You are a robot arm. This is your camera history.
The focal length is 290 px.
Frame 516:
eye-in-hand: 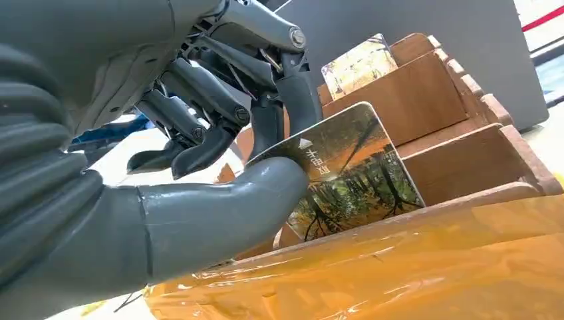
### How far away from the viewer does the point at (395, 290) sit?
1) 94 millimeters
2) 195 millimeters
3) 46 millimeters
1

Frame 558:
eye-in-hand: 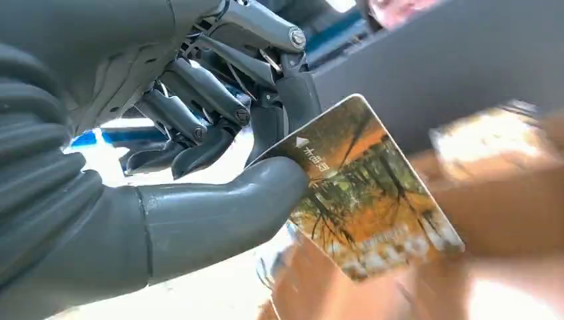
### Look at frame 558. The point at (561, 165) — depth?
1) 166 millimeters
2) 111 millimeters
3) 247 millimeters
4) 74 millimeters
2

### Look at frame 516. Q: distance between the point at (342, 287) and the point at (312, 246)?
18 millimeters

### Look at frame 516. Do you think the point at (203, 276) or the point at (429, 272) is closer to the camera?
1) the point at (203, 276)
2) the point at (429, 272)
2

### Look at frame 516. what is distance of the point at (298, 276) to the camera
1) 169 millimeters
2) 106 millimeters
2

